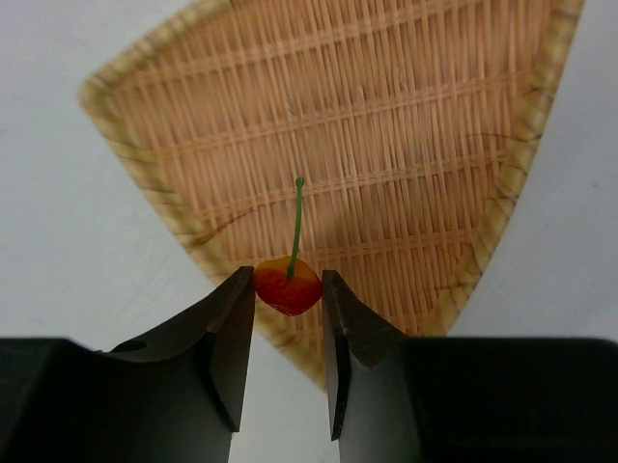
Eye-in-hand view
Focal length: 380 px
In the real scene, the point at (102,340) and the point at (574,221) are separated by 31.9 cm, point to point.
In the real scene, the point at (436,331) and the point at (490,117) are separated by 10.8 cm, point to point.
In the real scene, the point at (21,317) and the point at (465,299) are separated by 30.6 cm, point to point.
